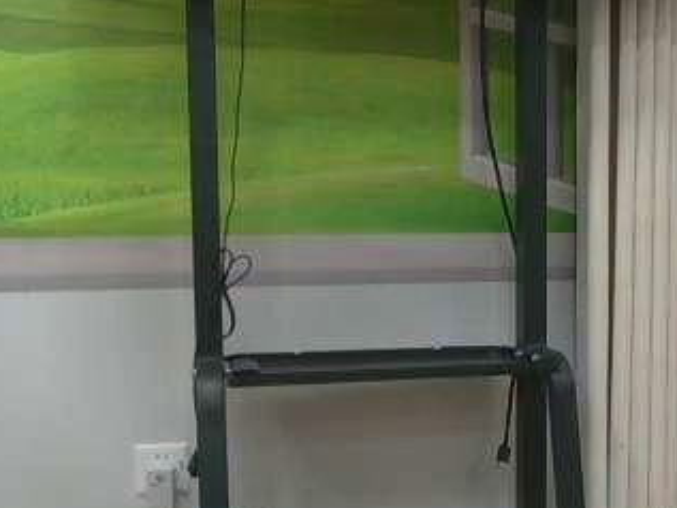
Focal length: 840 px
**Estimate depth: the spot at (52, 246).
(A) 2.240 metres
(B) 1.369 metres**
(B)

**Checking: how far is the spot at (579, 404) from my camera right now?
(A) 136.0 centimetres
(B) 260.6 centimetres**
(A)

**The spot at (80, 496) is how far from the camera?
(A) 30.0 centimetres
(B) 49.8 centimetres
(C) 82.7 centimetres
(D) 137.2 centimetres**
(D)

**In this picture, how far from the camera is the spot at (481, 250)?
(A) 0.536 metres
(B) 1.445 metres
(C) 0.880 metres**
(B)

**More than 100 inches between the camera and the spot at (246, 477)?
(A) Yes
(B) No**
(B)

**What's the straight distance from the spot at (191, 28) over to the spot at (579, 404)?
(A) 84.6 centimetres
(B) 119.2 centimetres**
(A)

